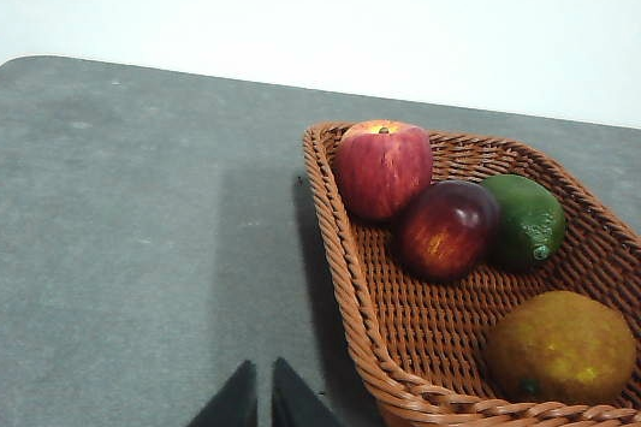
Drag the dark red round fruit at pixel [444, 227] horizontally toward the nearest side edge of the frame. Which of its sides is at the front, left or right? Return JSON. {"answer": "right"}
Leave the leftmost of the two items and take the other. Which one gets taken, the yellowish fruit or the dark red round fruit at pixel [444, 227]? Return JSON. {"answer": "the yellowish fruit"}
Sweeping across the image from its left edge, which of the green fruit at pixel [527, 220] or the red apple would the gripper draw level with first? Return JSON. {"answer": "the red apple"}
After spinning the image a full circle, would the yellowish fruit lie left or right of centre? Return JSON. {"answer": "right"}
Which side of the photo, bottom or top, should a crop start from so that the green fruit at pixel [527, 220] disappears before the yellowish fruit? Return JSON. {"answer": "top"}
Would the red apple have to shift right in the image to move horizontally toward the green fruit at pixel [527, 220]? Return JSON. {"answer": "yes"}
